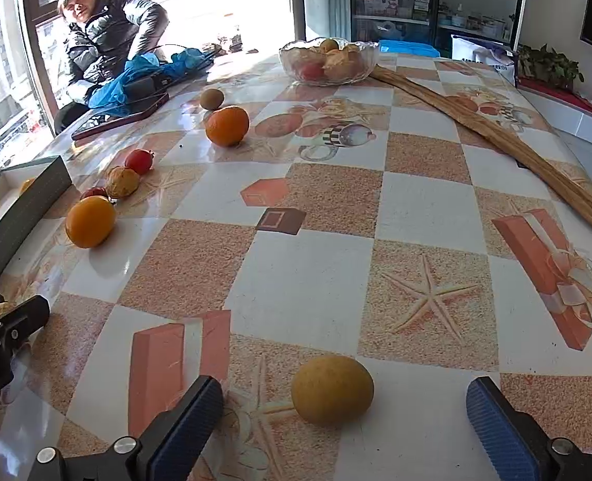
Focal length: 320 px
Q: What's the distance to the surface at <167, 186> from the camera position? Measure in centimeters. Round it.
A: 22 cm
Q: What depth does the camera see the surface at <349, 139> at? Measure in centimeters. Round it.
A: 24 cm
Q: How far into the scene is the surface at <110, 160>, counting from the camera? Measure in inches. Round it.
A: 11 in
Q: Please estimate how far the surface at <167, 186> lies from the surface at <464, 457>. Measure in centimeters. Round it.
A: 24 cm
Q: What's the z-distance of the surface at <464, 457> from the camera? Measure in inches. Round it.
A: 3 in
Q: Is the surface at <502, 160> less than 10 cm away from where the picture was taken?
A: No
